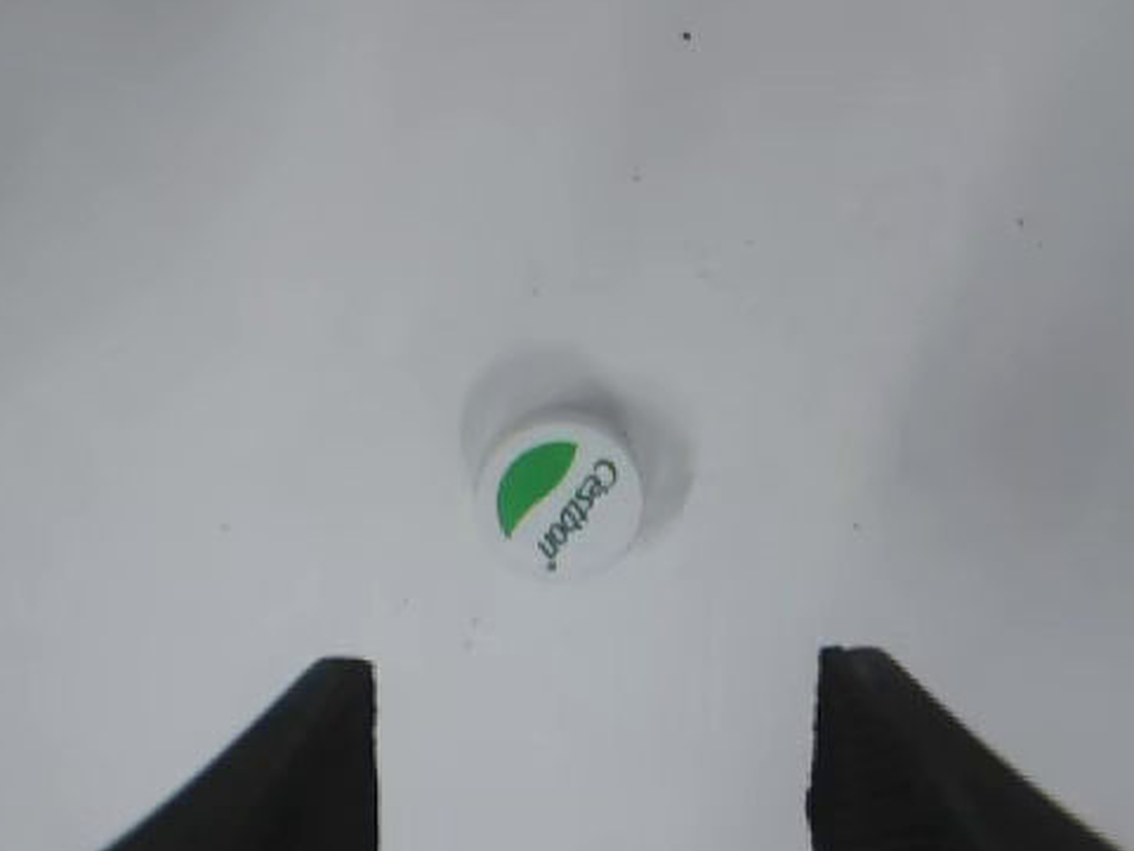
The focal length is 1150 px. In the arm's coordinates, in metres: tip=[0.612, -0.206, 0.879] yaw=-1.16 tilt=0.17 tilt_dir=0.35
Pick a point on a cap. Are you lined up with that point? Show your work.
Cap: at (557, 503)
Where the gripper would land: (588, 523)
Gap right in the picture ≈ -0.005 m
Gap up in the picture ≈ 0.003 m
Picture right, in the arm's axes = (cos(yaw), sin(yaw)) = (cos(-1.16), sin(-1.16)) = (0.399, -0.917)
Picture up, in the arm's axes = (-sin(yaw), cos(yaw)) = (0.917, 0.399)
Move = gap right × picture right + gap up × picture up = -0.005 × (0.399, -0.917) + 0.003 × (0.917, 0.399) = (0.001, 0.006) m
New position = tip + move = (0.612, -0.206) + (0.001, 0.006) = (0.613, -0.200) m
Distance to move = √(0.001² + 0.006²) = 0.006 m
Lined up (within 0.02 m)? 0.006 < 0.02, so yes
